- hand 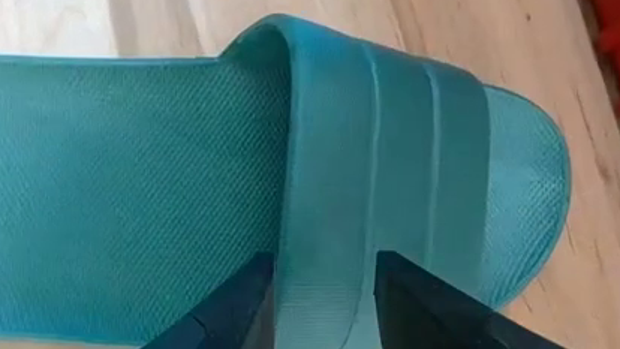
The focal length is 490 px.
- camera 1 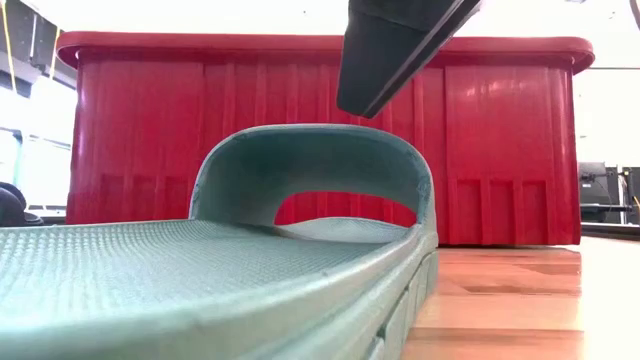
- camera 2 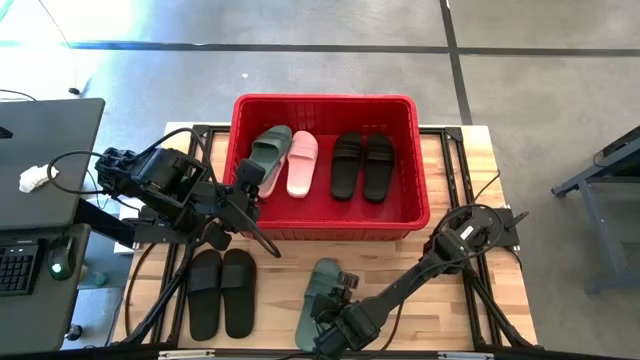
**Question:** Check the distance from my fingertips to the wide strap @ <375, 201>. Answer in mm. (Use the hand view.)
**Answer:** roughly 26mm

